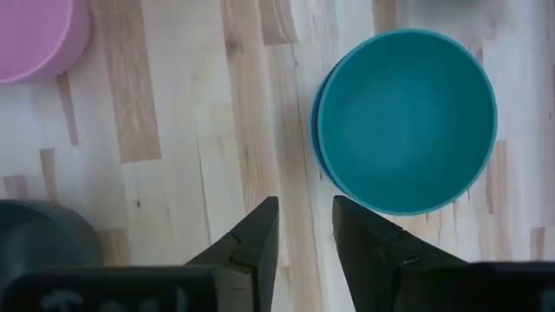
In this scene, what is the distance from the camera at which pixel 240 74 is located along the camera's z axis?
323mm

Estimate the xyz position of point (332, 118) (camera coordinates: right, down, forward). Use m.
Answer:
(0.052, -0.038, 0.270)

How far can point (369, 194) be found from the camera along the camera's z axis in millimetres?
248

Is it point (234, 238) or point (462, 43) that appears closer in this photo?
point (234, 238)

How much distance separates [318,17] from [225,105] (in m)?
0.149

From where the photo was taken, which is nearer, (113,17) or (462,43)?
(113,17)

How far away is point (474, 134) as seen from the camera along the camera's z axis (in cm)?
24.4

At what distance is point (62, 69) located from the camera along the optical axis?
0.279 metres

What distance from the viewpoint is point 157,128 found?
320mm

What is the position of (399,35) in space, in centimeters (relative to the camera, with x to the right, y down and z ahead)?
(9.9, -10.0, 22.8)

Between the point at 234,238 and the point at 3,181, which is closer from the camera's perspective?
the point at 234,238

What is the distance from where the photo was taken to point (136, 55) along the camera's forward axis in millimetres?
315

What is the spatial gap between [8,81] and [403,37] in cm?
34.5

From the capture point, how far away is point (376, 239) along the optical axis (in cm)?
7.0

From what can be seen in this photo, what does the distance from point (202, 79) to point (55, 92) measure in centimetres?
16.3

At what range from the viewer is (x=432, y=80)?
0.260m

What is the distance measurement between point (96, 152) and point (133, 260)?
0.132m
